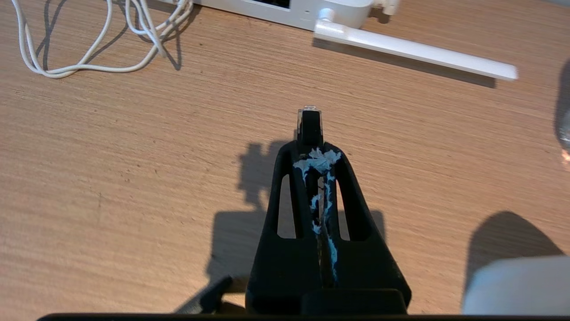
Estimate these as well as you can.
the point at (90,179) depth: 194 millimetres
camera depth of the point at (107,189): 192 millimetres
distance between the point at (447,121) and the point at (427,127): 20 millimetres
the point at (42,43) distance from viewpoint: 232 millimetres
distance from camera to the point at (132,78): 225 millimetres
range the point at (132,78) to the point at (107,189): 91 millimetres
